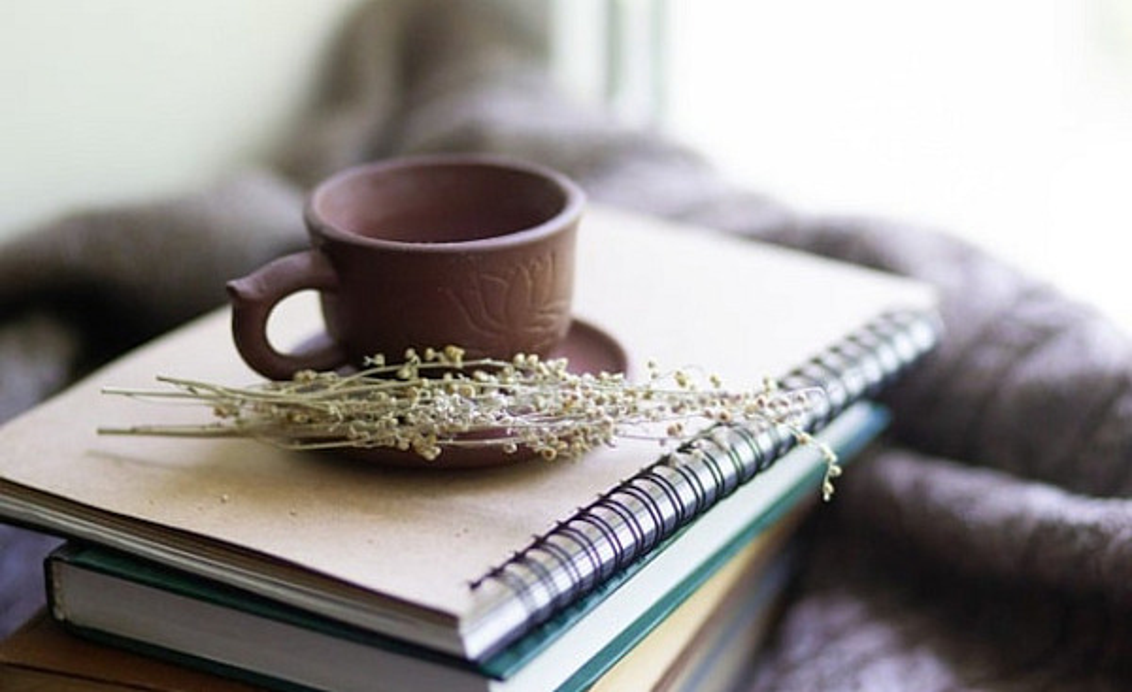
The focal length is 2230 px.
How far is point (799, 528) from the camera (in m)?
0.74
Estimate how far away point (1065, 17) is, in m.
0.85
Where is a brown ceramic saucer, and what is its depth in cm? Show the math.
Location: (582, 361)
Edge pixels: (340, 455), (615, 342)
Apparent size = √((615 - 340)² + (455 - 342)²) = 297 px
Actual size ≈ 8.9 cm
Distance = focal length · actual size / apparent size = 2230 · 8.9 / 297 = 66.8 cm
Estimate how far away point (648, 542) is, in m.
0.59
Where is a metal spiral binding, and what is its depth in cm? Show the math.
Location: (699, 474)
Edge pixels: (510, 602), (932, 315)
Apparent size = √((932 - 510)² + (602 - 315)²) = 510 px
Actual size ≈ 13.9 cm
Distance = focal length · actual size / apparent size = 2230 · 13.9 / 510 = 60.8 cm
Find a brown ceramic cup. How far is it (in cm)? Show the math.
Location: (421, 264)
Edge pixels: (233, 310), (576, 227)
Apparent size = √((576 - 233)² + (310 - 227)²) = 353 px
Actual size ≈ 9.8 cm
Distance = focal length · actual size / apparent size = 2230 · 9.8 / 353 = 61.9 cm
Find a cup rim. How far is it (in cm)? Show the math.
Location: (448, 161)
Edge pixels: (304, 206), (583, 198)
Apparent size = √((583 - 304)² + (206 - 198)²) = 279 px
Actual size ≈ 7.9 cm
Distance = focal length · actual size / apparent size = 2230 · 7.9 / 279 = 63.1 cm
